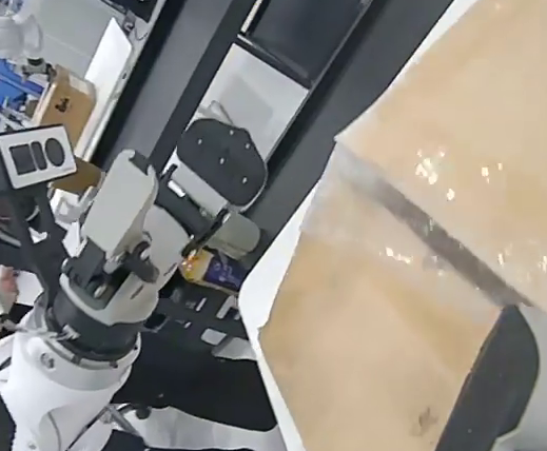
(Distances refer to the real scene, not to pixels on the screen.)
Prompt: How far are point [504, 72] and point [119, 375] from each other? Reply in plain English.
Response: The segment joining point [504, 72] and point [119, 375] has a length of 29.7 centimetres.

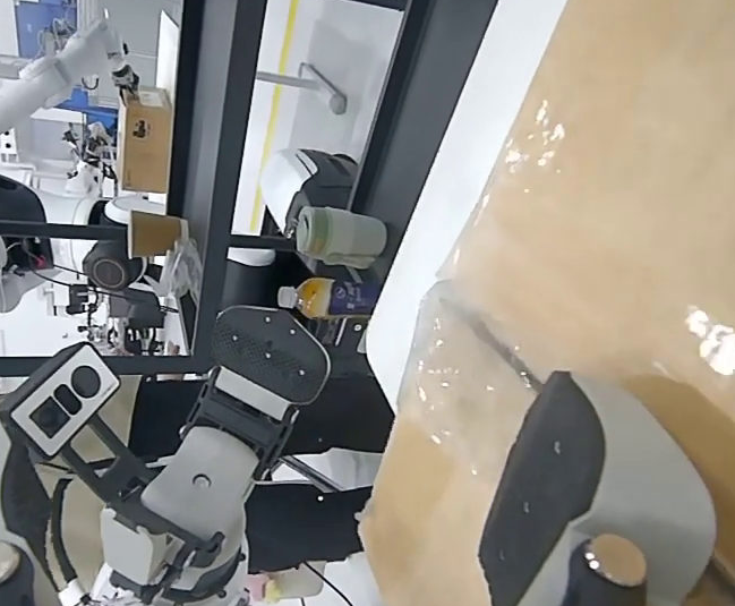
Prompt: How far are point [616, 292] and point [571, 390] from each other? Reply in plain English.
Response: The segment joining point [616, 292] and point [571, 390] has a length of 2.8 centimetres.

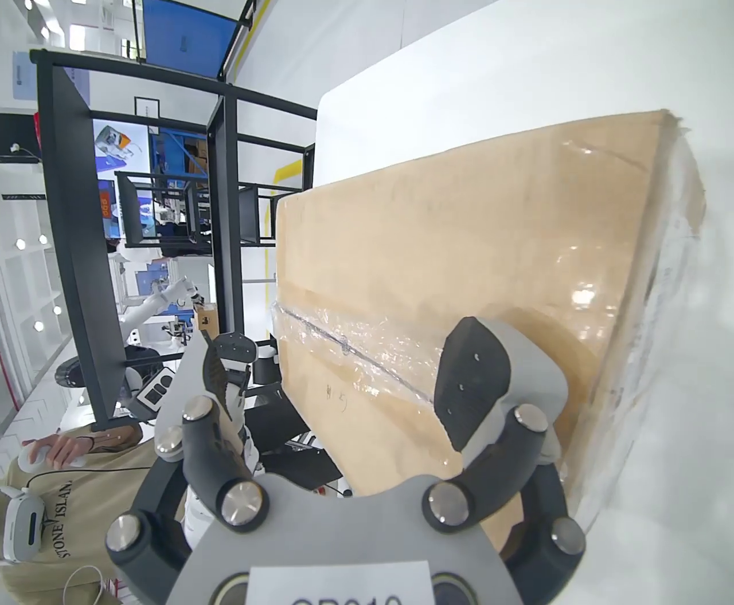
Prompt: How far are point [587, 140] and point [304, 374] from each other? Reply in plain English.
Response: The segment joining point [587, 140] and point [304, 374] has a length of 28.6 centimetres.

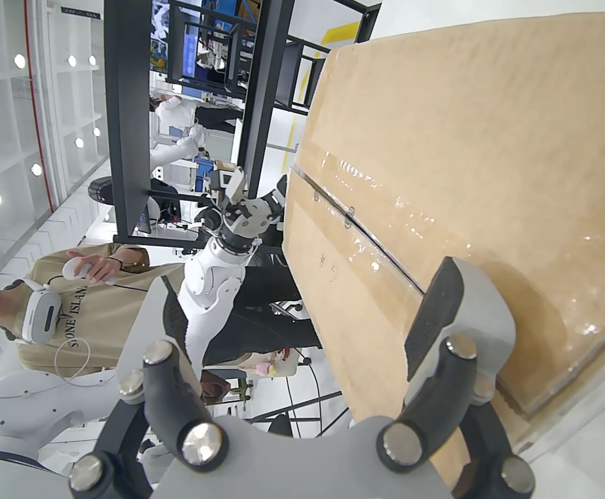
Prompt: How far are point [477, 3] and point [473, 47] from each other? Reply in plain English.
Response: The segment joining point [477, 3] and point [473, 47] has a length of 28.8 centimetres.

